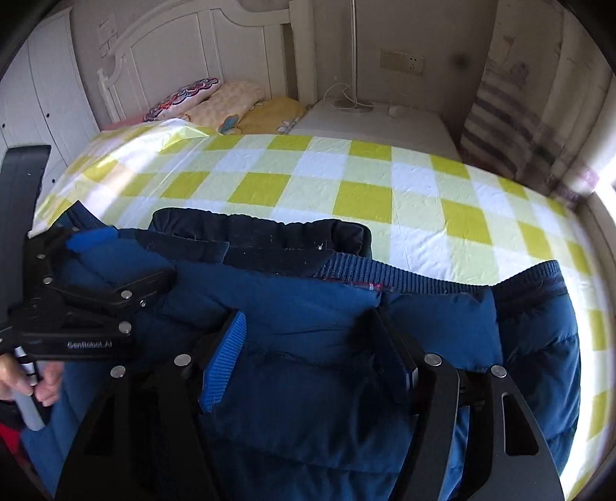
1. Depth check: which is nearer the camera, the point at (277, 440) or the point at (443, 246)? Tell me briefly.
The point at (277, 440).
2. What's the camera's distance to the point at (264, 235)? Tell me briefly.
Somewhere near 17.3 centimeters.
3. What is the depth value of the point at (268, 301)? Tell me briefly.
11.6 centimeters from the camera.
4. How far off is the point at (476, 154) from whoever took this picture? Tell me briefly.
Somewhere near 55.9 centimeters.
